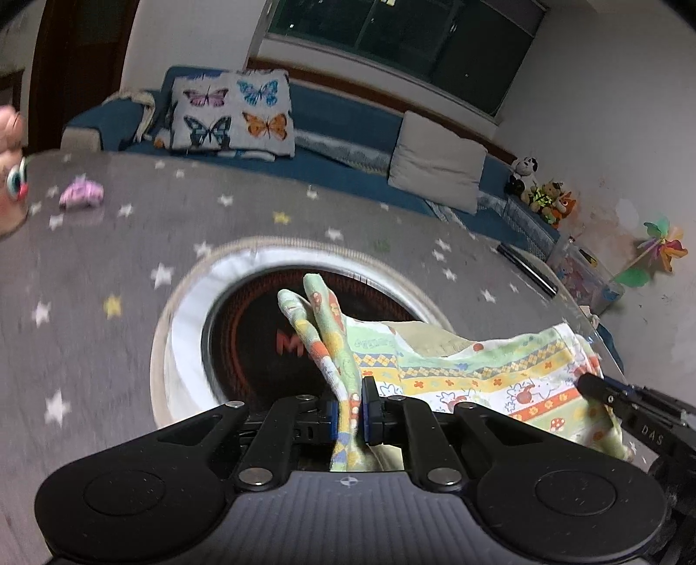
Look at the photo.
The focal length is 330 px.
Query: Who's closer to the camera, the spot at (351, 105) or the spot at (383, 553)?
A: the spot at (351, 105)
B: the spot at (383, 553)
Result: B: the spot at (383, 553)
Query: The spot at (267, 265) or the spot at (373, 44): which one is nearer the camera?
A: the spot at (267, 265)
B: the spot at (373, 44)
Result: A: the spot at (267, 265)
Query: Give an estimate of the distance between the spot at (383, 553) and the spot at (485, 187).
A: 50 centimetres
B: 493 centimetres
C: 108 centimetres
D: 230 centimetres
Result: D: 230 centimetres
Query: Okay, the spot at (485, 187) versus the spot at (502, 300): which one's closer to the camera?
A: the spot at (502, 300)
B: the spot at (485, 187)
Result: A: the spot at (502, 300)
